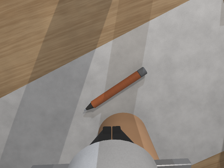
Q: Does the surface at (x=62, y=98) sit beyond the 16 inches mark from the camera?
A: nope
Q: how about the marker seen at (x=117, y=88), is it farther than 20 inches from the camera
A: nope
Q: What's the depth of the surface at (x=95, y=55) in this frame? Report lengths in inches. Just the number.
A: 9.3
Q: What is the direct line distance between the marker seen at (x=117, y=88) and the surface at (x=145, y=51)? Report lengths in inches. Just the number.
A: 3.1
